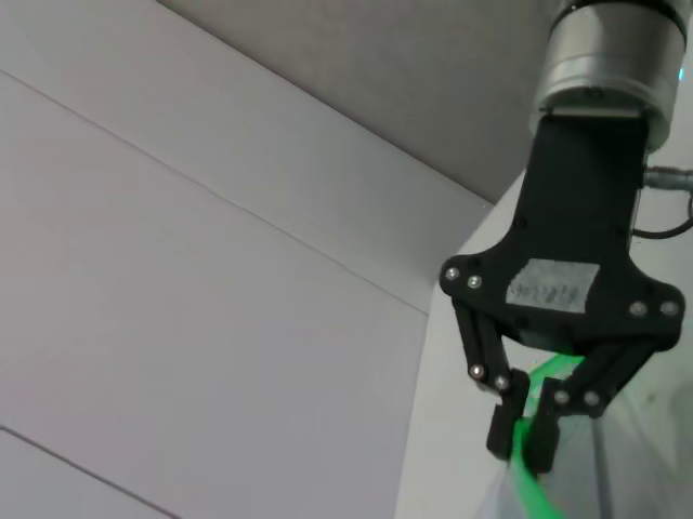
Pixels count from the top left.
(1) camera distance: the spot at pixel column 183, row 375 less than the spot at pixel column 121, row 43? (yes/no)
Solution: yes
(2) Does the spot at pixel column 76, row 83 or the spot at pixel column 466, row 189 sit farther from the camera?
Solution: the spot at pixel column 466, row 189
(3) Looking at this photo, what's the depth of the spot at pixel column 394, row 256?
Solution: about 93.2 cm
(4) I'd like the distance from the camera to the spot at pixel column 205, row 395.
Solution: about 66.5 cm
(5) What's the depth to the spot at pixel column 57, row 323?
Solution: about 64.8 cm
